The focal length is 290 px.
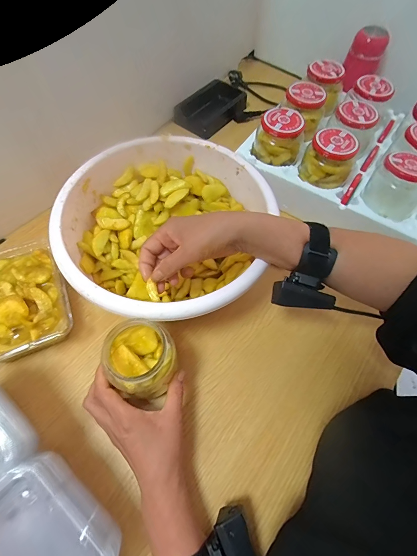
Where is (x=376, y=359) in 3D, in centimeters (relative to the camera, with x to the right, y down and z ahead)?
(24.5, 11.9, 42.3)

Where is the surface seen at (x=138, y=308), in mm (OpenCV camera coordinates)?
(-80, 34, 327)

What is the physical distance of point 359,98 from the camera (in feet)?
1.779

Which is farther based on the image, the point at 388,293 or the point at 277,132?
the point at 277,132

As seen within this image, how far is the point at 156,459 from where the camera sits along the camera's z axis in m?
0.309

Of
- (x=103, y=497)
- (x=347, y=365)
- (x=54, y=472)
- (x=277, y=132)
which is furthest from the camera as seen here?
(x=277, y=132)

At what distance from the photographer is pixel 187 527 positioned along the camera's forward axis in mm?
295

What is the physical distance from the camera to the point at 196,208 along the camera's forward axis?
1.570ft

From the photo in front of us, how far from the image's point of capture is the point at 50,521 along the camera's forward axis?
26.4 cm

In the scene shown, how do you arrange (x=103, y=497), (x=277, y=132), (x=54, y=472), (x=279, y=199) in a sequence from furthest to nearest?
(x=279, y=199)
(x=277, y=132)
(x=103, y=497)
(x=54, y=472)

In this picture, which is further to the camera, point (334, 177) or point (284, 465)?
point (334, 177)

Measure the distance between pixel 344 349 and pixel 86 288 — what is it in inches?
14.53

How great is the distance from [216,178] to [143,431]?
0.384 meters

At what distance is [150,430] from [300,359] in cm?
22.9

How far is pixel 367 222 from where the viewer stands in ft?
1.533

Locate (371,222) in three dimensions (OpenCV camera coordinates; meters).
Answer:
(0.261, -0.089, 0.465)

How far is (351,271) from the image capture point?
12.65 inches

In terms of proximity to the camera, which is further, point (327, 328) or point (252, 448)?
point (327, 328)

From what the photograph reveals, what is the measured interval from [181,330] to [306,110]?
0.446 meters

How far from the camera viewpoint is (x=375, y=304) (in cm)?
34.3

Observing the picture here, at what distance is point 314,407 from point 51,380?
1.192ft

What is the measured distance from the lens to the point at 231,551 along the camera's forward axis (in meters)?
0.289

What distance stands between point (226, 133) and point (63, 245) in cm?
46.6
